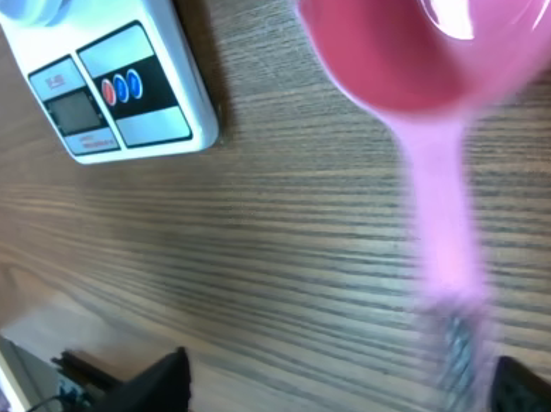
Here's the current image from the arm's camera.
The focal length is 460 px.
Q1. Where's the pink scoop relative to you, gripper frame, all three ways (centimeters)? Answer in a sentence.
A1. Move the gripper 2.9 centimeters right, 6.3 centimeters up and 7.7 centimeters forward.

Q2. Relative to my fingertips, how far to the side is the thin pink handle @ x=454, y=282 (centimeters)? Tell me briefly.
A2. For the thin pink handle: 4.3 centimeters right.

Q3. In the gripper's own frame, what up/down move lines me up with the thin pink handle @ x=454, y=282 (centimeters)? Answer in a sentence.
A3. The up/down move of the end effector in its own frame that lines it up with the thin pink handle @ x=454, y=282 is 2.8 centimeters down.

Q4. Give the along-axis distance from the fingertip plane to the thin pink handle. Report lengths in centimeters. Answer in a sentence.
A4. The thin pink handle is 7.8 centimeters ahead.

